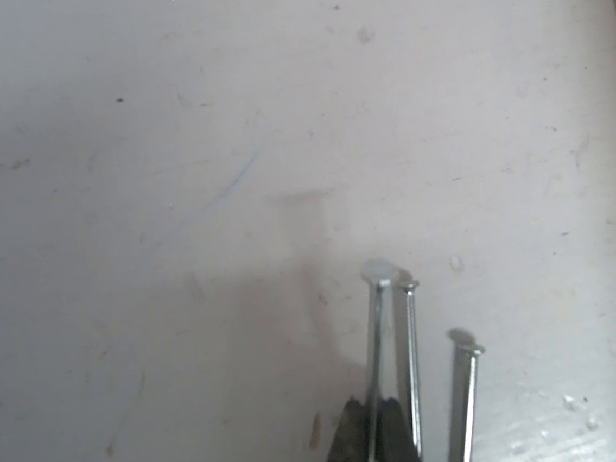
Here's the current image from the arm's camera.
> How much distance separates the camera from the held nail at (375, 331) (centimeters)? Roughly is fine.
The camera is 10cm from the held nail at (375, 331).
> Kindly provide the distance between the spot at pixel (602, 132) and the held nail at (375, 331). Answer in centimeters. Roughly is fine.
Close to 9cm.
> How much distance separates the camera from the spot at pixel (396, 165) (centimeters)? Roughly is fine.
Roughly 10cm from the viewpoint.
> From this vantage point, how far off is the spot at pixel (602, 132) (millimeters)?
Around 98mm.
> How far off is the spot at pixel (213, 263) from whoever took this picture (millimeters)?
About 107mm from the camera.
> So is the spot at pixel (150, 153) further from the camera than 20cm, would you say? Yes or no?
no
